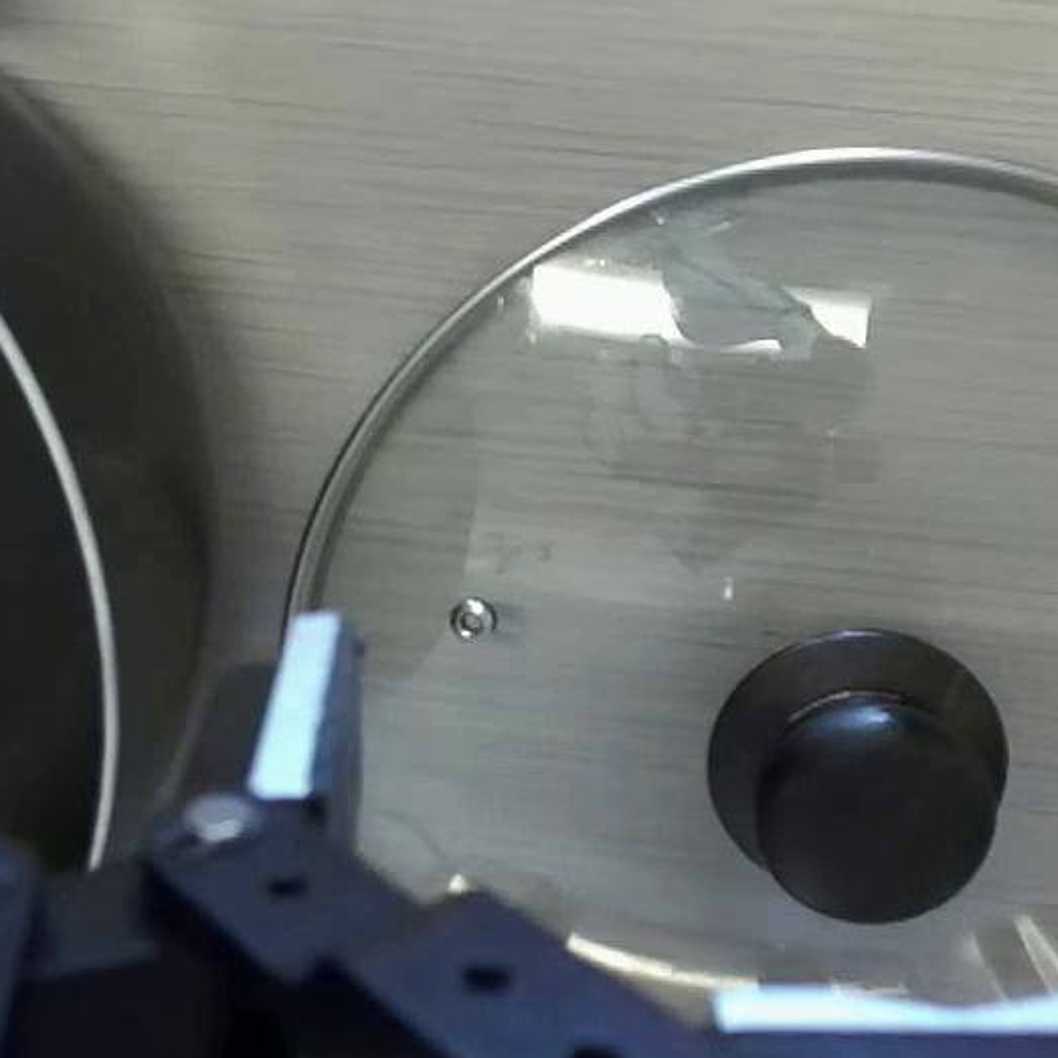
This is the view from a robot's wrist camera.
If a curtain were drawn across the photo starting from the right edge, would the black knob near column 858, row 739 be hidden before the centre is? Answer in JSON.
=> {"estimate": "yes"}
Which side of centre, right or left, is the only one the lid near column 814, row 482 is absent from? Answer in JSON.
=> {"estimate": "left"}
